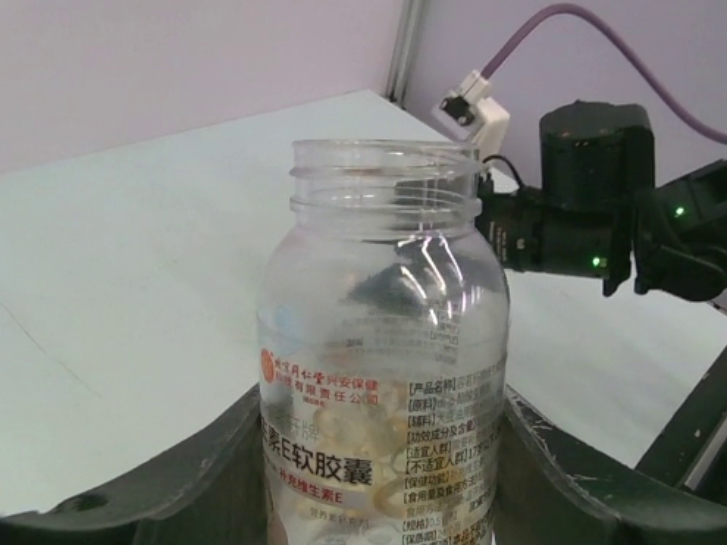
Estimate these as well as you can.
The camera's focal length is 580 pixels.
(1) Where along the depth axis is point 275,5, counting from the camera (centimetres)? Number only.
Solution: 79.7
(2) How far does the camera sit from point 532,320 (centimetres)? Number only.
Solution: 64.5
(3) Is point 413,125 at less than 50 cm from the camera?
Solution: nope
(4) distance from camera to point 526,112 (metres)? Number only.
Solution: 0.912
